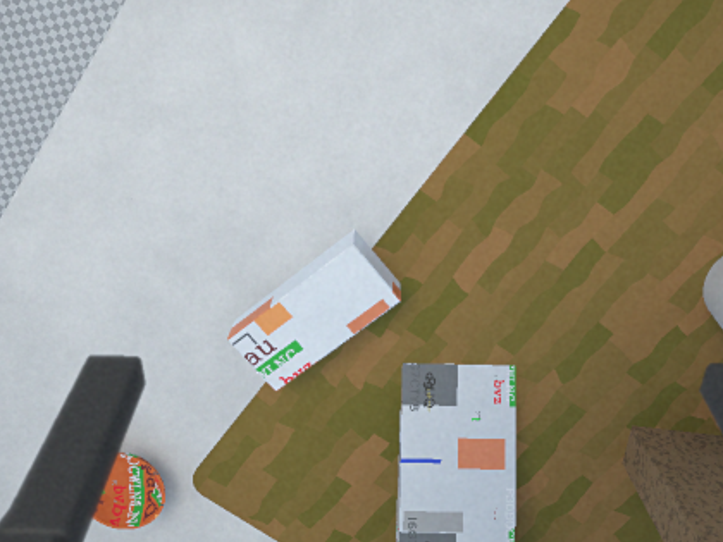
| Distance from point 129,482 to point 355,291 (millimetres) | 211 millimetres |
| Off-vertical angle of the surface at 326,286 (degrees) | 90 deg |
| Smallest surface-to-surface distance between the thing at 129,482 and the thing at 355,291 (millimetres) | 103 millimetres |
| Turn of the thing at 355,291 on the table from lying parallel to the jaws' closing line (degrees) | 39 deg |
